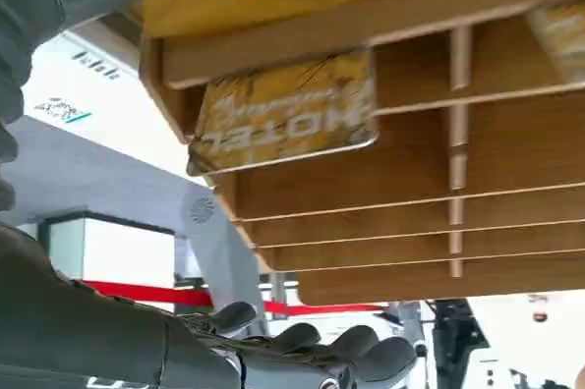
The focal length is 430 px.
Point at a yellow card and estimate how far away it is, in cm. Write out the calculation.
Pixel: (288, 112)
Opposite edges: (196, 128), (376, 95)
Apparent size = √((376 − 196)² + (128 − 95)²) = 183 px
True size ≈ 5.4 cm
Depth = focal length × true size ÷ apparent size = 430 × 5.4 ÷ 183 = 12.7 cm
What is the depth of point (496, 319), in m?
0.95
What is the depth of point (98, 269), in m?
3.27
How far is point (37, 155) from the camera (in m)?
2.29
